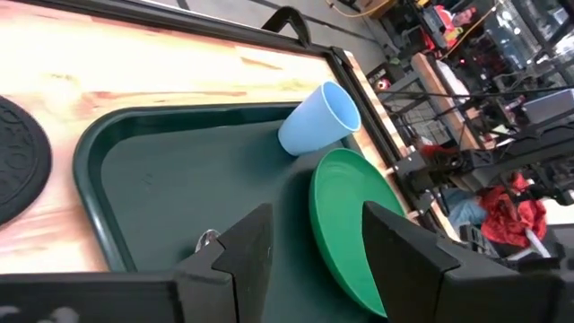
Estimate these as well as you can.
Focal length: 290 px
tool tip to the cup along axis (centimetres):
27.2
